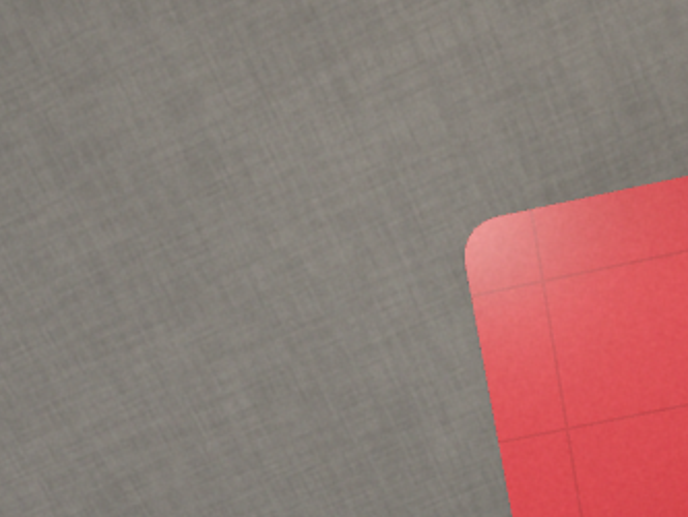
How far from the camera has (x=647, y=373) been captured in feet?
0.788

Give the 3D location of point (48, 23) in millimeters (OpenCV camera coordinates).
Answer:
(-82, -64, 228)

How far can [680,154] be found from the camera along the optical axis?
0.230 metres

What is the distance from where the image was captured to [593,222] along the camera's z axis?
0.233 m

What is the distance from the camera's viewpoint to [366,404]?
0.802ft

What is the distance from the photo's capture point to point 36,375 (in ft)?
0.805

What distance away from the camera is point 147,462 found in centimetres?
24.9

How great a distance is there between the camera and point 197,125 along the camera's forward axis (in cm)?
23.2

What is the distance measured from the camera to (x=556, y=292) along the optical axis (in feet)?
0.777

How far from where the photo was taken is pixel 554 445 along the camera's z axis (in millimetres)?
245
